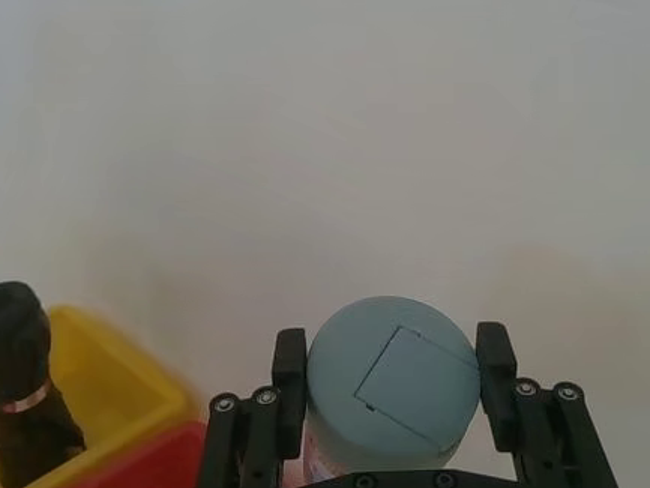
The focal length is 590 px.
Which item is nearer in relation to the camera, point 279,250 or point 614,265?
point 614,265

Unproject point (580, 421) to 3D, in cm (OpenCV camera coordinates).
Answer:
(6.2, 4.3, 14.0)

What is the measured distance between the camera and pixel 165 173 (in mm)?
396

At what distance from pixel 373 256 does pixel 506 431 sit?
16.1 centimetres

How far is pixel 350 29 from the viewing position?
10.47 inches

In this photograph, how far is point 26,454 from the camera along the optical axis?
1.413ft

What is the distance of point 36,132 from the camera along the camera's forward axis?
20.25 inches

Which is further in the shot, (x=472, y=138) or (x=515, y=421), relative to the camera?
(x=472, y=138)

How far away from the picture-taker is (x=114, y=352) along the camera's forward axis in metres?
0.50

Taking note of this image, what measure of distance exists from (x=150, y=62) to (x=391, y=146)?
0.605 feet

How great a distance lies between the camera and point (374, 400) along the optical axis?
0.523ft

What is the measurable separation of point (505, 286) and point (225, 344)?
22.6cm

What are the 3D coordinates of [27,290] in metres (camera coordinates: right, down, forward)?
(-0.196, 0.031, 0.404)

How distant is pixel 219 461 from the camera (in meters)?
0.14

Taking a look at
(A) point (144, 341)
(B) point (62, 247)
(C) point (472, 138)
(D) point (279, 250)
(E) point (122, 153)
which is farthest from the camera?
(B) point (62, 247)

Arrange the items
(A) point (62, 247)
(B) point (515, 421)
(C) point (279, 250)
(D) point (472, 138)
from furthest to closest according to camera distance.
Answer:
(A) point (62, 247)
(C) point (279, 250)
(D) point (472, 138)
(B) point (515, 421)

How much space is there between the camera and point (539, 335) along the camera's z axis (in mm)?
253

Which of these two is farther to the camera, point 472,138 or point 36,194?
point 36,194

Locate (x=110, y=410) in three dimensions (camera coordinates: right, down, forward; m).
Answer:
(-0.182, 0.142, 0.518)

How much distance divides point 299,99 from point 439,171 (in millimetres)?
86

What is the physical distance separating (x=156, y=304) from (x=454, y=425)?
1.153 feet

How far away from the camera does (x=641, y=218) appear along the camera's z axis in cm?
20.9

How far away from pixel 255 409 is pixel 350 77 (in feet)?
0.57
